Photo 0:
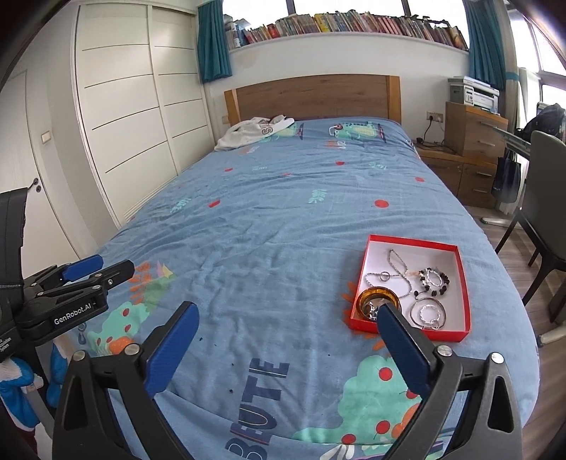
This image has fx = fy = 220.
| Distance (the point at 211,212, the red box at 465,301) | 70.3 cm. |
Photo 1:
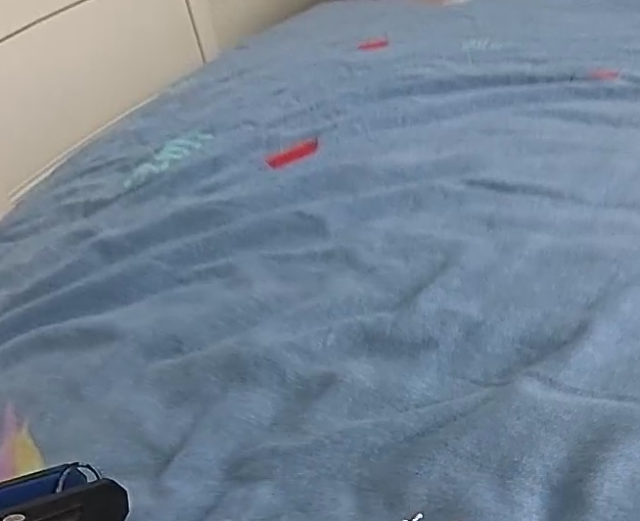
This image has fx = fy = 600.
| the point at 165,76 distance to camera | 143.6 cm. |
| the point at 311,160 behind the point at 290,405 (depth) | 21.4 cm. |
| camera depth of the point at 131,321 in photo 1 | 36.1 cm. |
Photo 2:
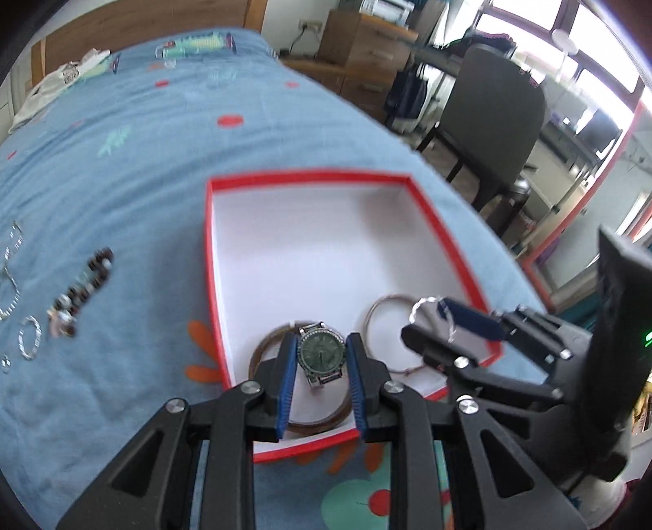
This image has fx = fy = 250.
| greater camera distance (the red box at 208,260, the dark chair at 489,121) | The dark chair. |
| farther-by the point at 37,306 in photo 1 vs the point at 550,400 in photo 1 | 20.2 cm. |
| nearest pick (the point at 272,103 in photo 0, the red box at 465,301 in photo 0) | The red box at 465,301 in photo 0. |
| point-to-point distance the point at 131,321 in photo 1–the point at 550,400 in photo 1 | 25.1 cm. |
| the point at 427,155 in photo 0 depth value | 130.0 cm. |
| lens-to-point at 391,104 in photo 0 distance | 139.2 cm. |
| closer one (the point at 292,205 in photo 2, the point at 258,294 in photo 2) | The point at 258,294 in photo 2. |
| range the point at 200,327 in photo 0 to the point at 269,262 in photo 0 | 19.6 cm. |
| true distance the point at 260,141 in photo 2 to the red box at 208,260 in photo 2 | 21.7 cm. |
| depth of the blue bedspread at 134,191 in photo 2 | 20.1 cm. |
